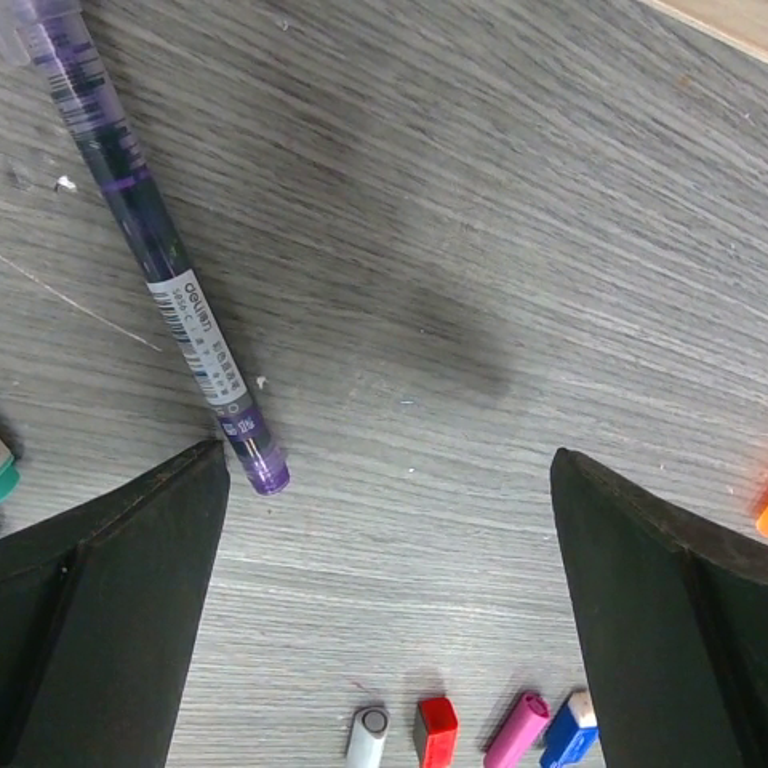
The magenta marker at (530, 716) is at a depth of 9.2 inches.
